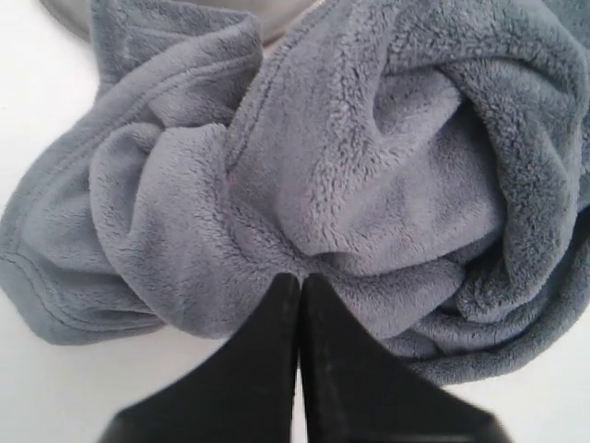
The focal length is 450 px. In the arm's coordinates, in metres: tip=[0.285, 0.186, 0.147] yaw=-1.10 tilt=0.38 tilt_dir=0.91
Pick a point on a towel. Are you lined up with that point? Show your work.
Towel: pixel (400, 156)
Where the gripper would land: (334, 258)
Gap right in the image ≈ 0.027 m
Gap up in the image ≈ 0.049 m
Image right, in the arm's axes = (cos(yaw), sin(yaw)) = (cos(-1.10), sin(-1.10)) = (0.454, -0.891)
Image up, in the arm's axes = (-sin(yaw), cos(yaw)) = (0.891, 0.454)
Move = gap right × image right + gap up × image up = 0.027 × (0.454, -0.891) + 0.049 × (0.891, 0.454) = (0.056, -0.002) m
Goal = tip + move = (0.285, 0.186) + (0.056, -0.002) = (0.341, 0.184) m
Distance to move = √(0.056² + (-0.002)²) = 0.056 m
Lined up (within 0.02 m)? 0.056 ≥ 0.02, so no
